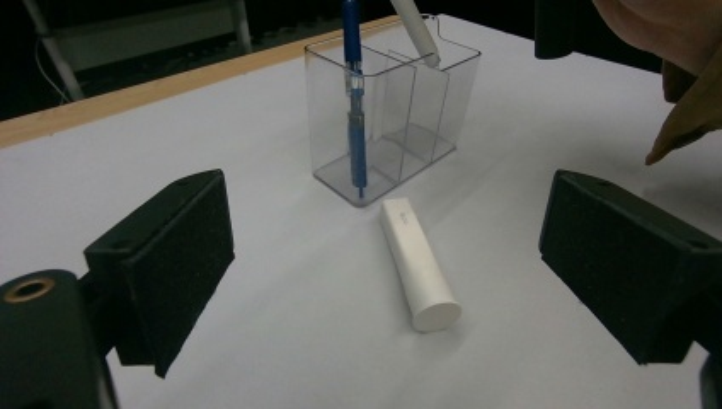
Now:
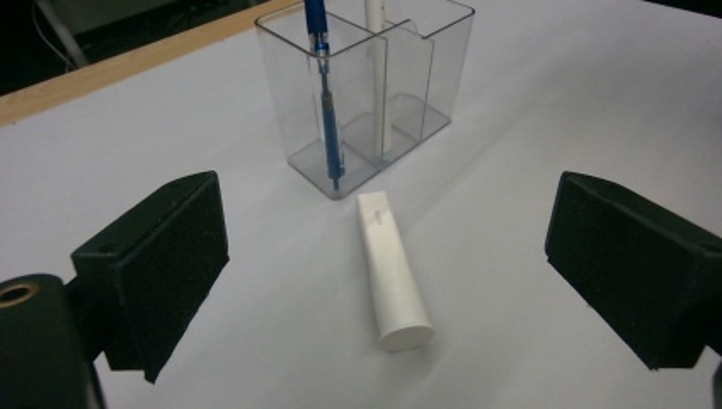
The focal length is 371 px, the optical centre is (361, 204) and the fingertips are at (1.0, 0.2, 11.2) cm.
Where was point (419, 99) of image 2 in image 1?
[427, 129]
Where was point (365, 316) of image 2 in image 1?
[395, 302]
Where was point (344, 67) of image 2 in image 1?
[373, 92]
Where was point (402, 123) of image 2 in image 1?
[414, 147]
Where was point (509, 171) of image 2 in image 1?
[509, 190]
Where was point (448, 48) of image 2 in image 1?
[458, 83]
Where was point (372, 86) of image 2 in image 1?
[395, 110]
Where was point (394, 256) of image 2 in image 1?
[421, 248]
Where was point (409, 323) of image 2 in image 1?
[441, 300]
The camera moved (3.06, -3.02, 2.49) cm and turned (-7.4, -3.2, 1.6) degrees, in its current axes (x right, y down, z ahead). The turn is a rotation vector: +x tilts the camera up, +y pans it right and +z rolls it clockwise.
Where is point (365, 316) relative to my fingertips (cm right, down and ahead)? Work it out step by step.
Same point in image 1: (395, 302)
Lens distortion: small
Corrected for the turn = (395, 302) rotated by (7.4, 3.2, -1.6) degrees = (417, 251)
Parallax in y = 251 - 316 = -65 px
Pixels from centre = 251 - 204 = 47 px
Depth = (focal length × move down - pixels from centre × move ahead) / parallax = (371 × (-3.02) - 47 × 2.49) / (-65) = (-1120.42 - 117.03) / (-65) = -1237.45 / (-65) = 19.0 cm
Right of the camera = (x - centre x) × depth / focal length = (365 - 361) × 19.0 / 371 = 0.2 cm
Down from the camera = (y - centre y) × depth / focal length = (316 - 204) × 19.0 / 371 = 5.7 cm
Offset = (right, down, depth) - fingertips = (0.2, 5.7, 19.0) - (1.0, 0.2, 11.2) = (-0.8, 5.5, 7.8) cm
Between the fingers? no
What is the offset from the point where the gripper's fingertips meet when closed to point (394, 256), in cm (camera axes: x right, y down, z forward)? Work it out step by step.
Same point in image 1: (421, 248)
Lens distortion: small
Corrected for the turn = (421, 248) rotated by (7.4, 3.2, -1.6) degrees = (443, 198)
Parallax in y = 198 - 256 = -58 px
Pixels from centre = 198 - 204 = -6 px
Depth = (focal length × move down - pixels from centre × move ahead) / parallax = (371 × (-3.02) - (-6) × 2.49) / (-58) = (-1120.42 - (-14.94)) / (-58) = -1105.48 / (-58) = 19.1 cm
Right of the camera = (x - centre x) × depth / focal length = (394 - 361) × 19.1 / 371 = 1.7 cm
Down from the camera = (y - centre y) × depth / focal length = (256 - 204) × 19.1 / 371 = 2.7 cm
Offset = (right, down, depth) - fingertips = (1.7, 2.7, 19.1) - (1.0, 0.2, 11.2) = (0.7, 2.5, 7.9) cm
Between the fingers? no
